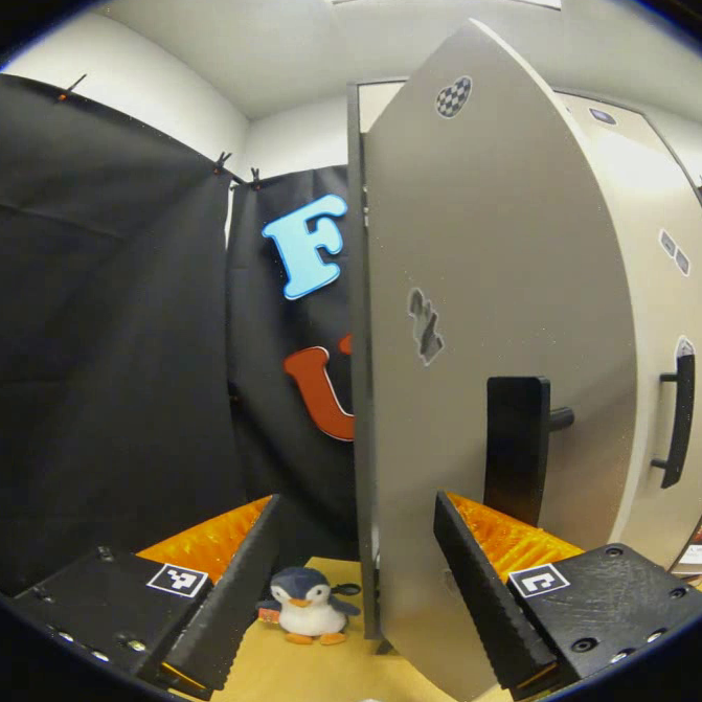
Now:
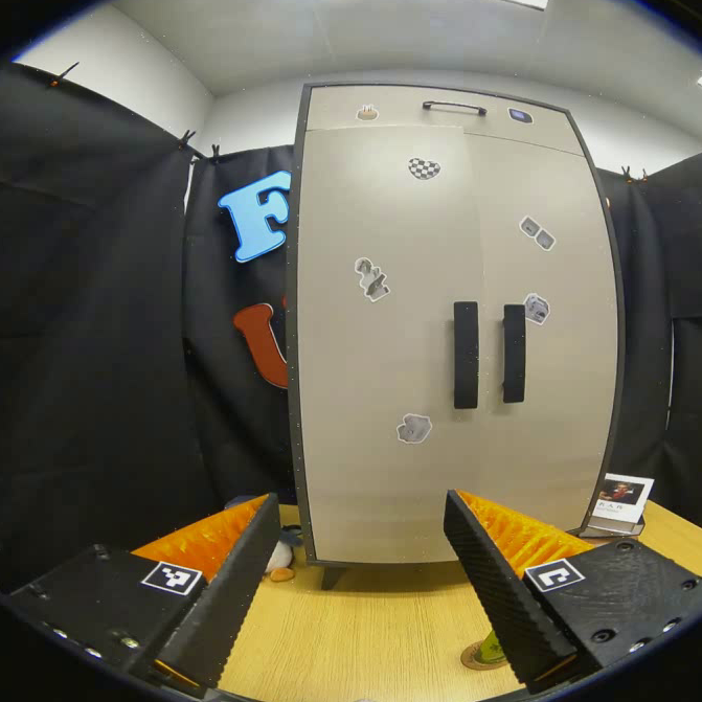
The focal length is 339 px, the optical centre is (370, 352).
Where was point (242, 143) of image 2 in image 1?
[284, 166]
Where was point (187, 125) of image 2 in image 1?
[221, 147]
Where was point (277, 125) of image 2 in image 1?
[321, 145]
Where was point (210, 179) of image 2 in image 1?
[252, 206]
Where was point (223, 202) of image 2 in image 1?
[267, 231]
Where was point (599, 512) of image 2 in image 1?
[685, 558]
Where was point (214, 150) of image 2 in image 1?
[254, 174]
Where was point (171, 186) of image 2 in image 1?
[208, 213]
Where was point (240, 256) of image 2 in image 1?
[289, 292]
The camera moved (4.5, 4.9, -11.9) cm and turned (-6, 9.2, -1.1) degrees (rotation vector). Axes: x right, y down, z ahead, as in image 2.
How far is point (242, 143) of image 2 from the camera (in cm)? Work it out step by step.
In image 1: (284, 166)
Lens distortion: too large to triangulate
Depth ≈ 111.5 cm
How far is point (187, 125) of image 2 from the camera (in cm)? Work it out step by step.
In image 1: (221, 147)
Lens distortion: too large to triangulate
Depth ≈ 110.1 cm
